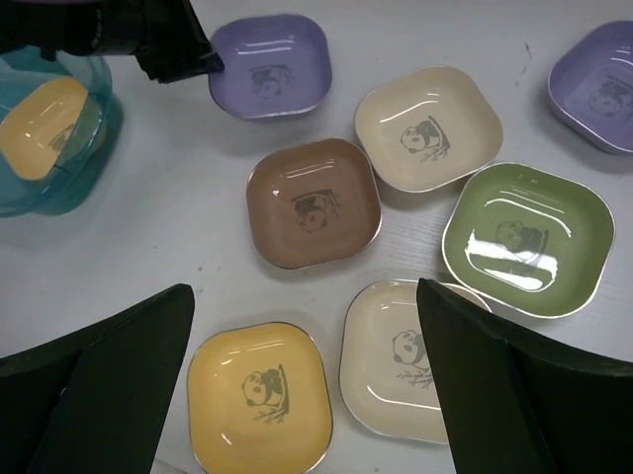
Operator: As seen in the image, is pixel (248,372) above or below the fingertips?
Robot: below
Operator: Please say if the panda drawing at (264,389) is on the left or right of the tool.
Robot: left
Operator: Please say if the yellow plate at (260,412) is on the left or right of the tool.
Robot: left
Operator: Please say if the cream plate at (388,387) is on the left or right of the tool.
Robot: right
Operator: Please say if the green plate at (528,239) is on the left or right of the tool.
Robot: right
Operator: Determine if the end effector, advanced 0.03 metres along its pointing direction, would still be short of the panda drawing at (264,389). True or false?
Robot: true
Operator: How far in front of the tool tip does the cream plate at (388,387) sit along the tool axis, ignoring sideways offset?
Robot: 55 millimetres
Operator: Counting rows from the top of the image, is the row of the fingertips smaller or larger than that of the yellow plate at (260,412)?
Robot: smaller
